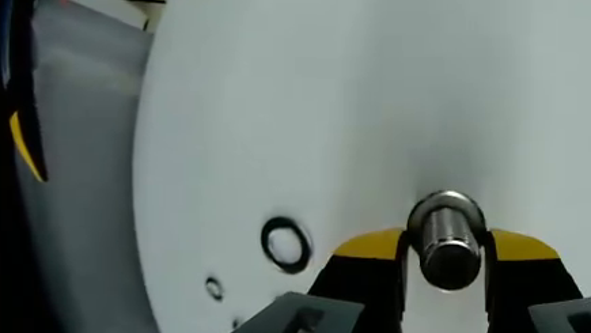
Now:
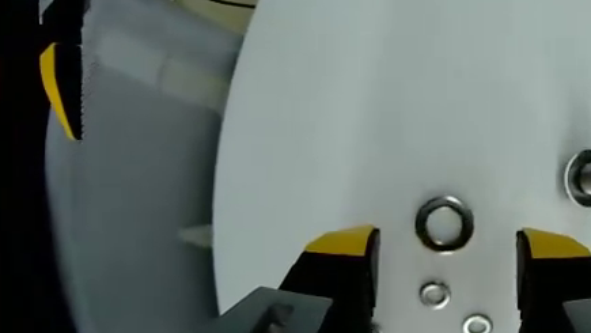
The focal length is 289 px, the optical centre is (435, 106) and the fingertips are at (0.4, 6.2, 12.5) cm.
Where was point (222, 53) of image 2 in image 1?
[136, 53]
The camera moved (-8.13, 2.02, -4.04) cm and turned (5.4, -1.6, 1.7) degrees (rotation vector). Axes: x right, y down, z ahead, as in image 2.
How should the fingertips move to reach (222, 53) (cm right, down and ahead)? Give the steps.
In image 1: (136, 53)
Lens distortion: too large to triangulate
Estimated depth ≈ 20.5 cm
Right of the camera ≈ -19.1 cm
Down from the camera ≈ -4.8 cm
From the fingertips = (right, down, depth) - fingertips = (-19.1, -4.8, 20.5) - (0.4, 6.2, 12.5) = (-19.5, -11.0, 8.0) cm
Between the fingers? no
